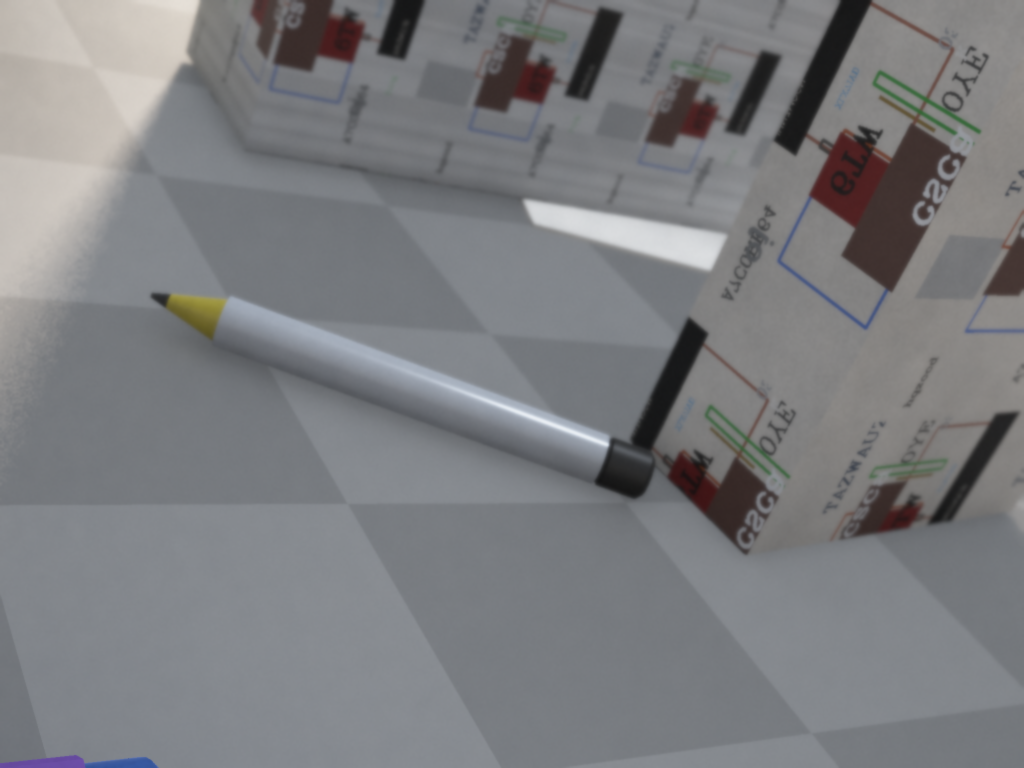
Prompt: Depth of the pen located at x=416, y=392 from the viewer (metres)?
Response: 0.245 metres.

Prompt: What depth does the camera see pixel x=734, y=61 at (metres)?
Response: 0.368 metres.

Prompt: From where the camera sits, does pixel x=738, y=428 lie nearer than pixel x=1006, y=6? True or false?
Response: False.

Prompt: Along the optical axis, what's the offset from pixel x=791, y=356 to pixel x=711, y=158 (metres)?
Response: 0.142 metres.

